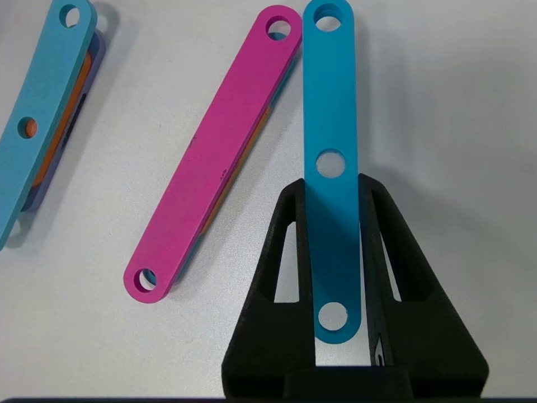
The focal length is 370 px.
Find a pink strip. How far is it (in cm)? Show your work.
Position in the image: (262, 63)
Opposite edges: (191, 142), (236, 165)
Size in the image = sqrt((236 - 191)^2 + (165 - 142)^2) = 51 px
True size ≈ 2.0 cm
Depth = focal length * true size / size in the image = 370 * 2.0 / 51 = 14.5 cm
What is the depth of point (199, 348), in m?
0.151
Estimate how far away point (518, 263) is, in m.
0.135
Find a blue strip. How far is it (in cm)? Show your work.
Position in the image: (329, 46)
Opposite edges: (305, 172), (357, 171)
Size in the image = sqrt((357 - 305)^2 + (172 - 171)^2) = 52 px
True size ≈ 1.8 cm
Depth = focal length * true size / size in the image = 370 * 1.8 / 52 = 12.8 cm
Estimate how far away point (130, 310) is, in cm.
15.6
